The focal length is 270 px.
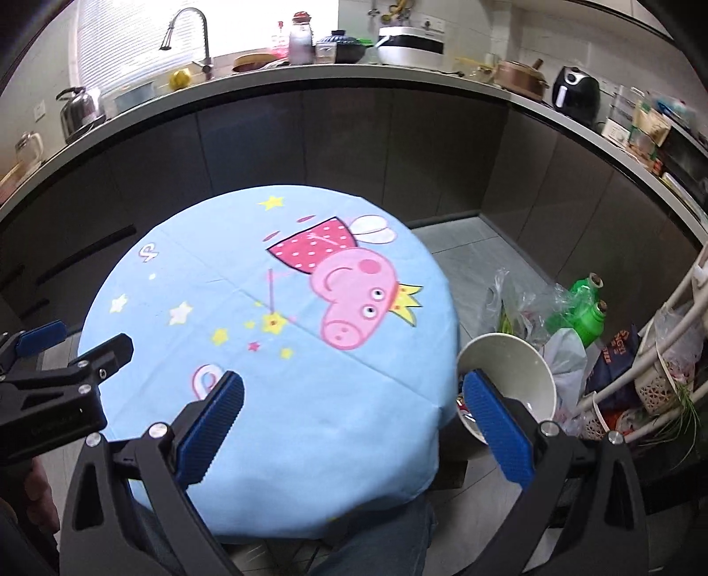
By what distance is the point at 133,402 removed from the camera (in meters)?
0.216

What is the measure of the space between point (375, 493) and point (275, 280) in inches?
10.75

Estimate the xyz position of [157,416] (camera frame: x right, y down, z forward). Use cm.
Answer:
(-21.1, 12.9, 21.2)

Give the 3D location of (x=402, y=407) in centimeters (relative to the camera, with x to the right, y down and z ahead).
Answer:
(4.5, 10.7, 24.1)

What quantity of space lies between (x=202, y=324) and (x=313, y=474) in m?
0.215

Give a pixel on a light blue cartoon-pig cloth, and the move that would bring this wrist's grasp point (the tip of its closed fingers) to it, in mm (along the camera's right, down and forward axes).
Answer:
(283, 381), offset (-72, 50, 126)

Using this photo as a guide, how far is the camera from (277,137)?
77.1cm

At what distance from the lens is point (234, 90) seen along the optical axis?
0.589 meters

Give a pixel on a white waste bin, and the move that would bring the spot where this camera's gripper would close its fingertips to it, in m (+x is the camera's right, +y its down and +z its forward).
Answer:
[522,372], offset (0.307, 0.107, 0.288)

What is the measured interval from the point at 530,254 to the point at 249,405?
146.9 centimetres

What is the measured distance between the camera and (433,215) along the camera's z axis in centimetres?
136.5

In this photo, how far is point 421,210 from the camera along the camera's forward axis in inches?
51.36

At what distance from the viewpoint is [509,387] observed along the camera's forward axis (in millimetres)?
452

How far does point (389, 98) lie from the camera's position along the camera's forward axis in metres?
0.801

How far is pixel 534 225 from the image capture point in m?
1.142

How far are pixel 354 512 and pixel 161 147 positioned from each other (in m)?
0.992

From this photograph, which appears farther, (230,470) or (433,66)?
(433,66)

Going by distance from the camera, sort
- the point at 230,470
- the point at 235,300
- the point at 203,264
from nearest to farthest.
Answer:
the point at 230,470 < the point at 235,300 < the point at 203,264

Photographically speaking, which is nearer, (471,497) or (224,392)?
(224,392)
